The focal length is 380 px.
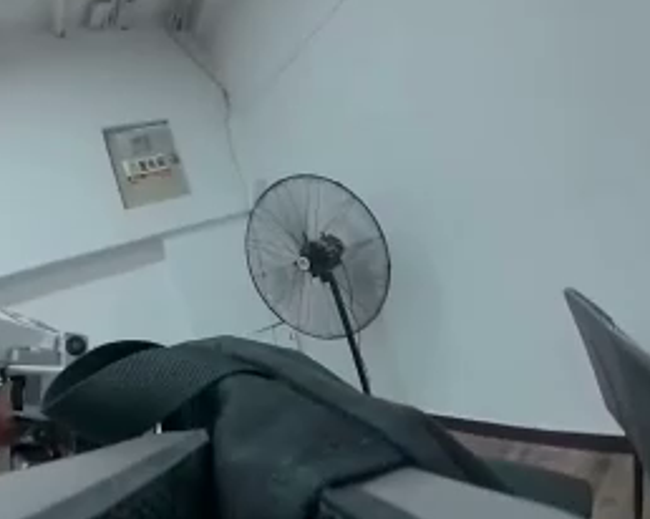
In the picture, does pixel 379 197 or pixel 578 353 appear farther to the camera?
pixel 379 197

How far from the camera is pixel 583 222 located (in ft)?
4.136

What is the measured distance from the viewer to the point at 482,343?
1.697m

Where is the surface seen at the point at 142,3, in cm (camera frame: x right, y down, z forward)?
(-117.6, -179.4, 212.1)

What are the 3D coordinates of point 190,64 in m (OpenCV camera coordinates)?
(-0.937, -1.452, 2.488)

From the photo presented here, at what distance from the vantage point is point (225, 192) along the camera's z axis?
2.489m

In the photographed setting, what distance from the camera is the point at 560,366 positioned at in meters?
1.444

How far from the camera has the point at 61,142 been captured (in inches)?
73.44

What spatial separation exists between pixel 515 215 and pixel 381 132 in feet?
2.290

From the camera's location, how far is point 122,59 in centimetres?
217.7

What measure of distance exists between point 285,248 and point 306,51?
1.064 meters

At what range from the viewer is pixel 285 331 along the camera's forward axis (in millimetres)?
2566

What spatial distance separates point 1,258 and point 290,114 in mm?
1847

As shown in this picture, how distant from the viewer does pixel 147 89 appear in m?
2.257

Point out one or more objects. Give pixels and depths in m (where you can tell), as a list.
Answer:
- bag (180, 369)
- floor fan (316, 255): 1.751 m

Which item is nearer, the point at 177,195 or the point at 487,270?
the point at 487,270

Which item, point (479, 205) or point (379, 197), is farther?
point (379, 197)

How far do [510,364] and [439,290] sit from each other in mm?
443
